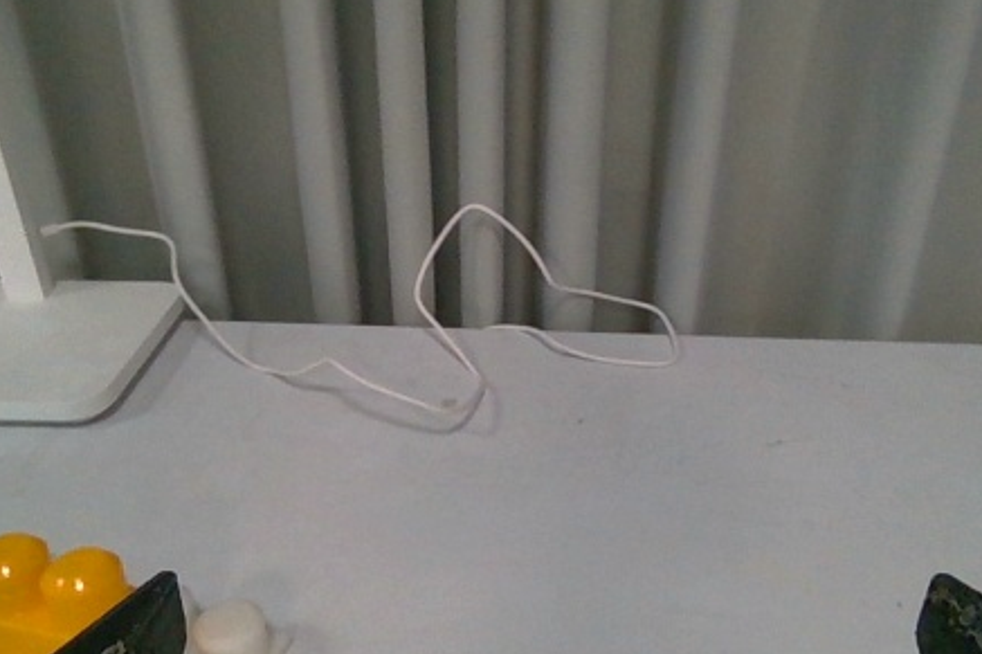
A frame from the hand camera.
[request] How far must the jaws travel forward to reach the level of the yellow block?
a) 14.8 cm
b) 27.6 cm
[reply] a
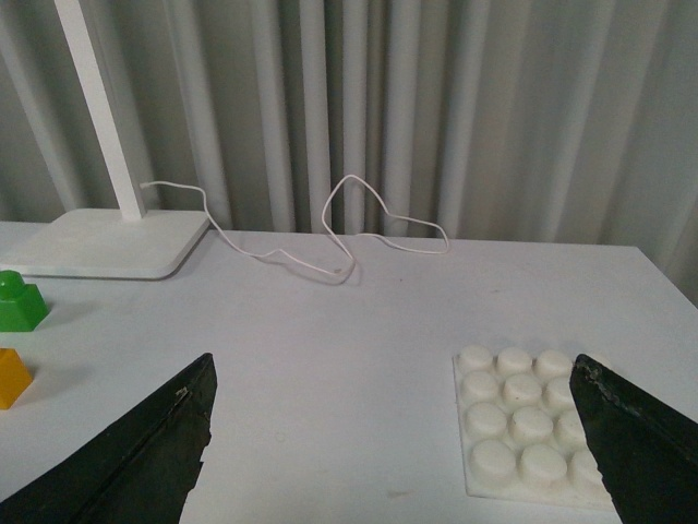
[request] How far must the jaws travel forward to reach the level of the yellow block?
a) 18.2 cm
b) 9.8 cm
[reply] a
